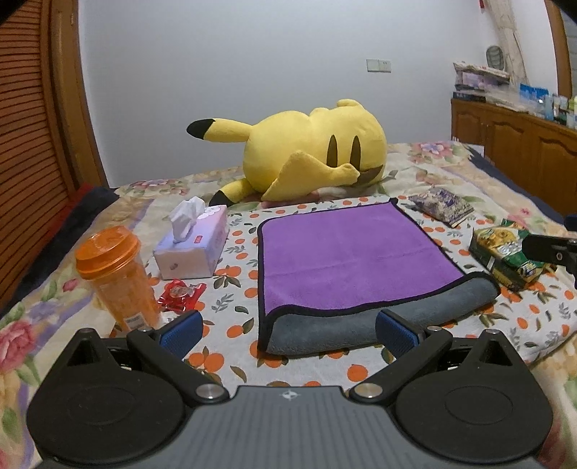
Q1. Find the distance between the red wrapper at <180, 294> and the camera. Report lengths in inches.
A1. That's 13.9 inches.

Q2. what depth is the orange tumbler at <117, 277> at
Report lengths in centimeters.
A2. Around 23.9 centimeters.

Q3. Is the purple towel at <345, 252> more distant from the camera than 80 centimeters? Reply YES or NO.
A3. NO

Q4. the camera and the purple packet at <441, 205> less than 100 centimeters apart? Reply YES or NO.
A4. YES

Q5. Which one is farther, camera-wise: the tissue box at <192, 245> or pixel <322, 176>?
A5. Pixel <322, 176>.

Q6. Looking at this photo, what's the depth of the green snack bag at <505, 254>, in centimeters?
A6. The camera is 30.7 centimeters from the green snack bag at <505, 254>.

